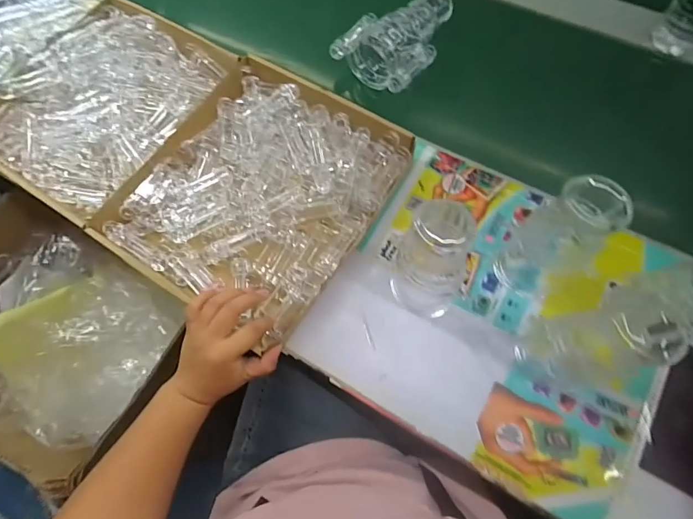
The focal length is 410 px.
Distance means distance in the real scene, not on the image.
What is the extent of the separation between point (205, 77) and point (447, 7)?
1.233 feet

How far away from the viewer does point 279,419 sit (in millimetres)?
518

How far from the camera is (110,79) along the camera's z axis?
57.2cm

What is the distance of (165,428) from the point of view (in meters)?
0.42

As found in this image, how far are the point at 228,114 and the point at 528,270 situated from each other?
1.419 feet

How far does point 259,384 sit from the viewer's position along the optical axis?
0.54m

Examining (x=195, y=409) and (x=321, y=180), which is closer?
(x=195, y=409)

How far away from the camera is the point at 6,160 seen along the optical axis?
21.48 inches

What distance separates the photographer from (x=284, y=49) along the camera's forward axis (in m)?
0.88

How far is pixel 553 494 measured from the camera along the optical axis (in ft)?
1.35

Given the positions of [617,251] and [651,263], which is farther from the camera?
[617,251]

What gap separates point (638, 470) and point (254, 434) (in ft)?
1.39

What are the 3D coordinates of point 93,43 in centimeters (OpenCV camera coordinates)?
(-36.1, -30.8, 58.4)

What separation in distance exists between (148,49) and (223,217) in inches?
12.13

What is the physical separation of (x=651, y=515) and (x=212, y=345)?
46.1 cm

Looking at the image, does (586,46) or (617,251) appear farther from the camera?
(586,46)

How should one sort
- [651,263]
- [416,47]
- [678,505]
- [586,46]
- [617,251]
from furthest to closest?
[586,46] > [416,47] > [617,251] > [651,263] > [678,505]

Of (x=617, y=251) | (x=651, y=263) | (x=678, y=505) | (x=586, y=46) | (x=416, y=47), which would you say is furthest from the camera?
(x=586, y=46)

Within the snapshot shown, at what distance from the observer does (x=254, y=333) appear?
420 millimetres

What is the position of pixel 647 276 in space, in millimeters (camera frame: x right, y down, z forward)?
(303, 17, 409)

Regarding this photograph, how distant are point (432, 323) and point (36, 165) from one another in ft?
1.79

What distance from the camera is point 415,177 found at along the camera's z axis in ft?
1.76

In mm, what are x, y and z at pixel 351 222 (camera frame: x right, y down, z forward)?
(6, -43, 481)
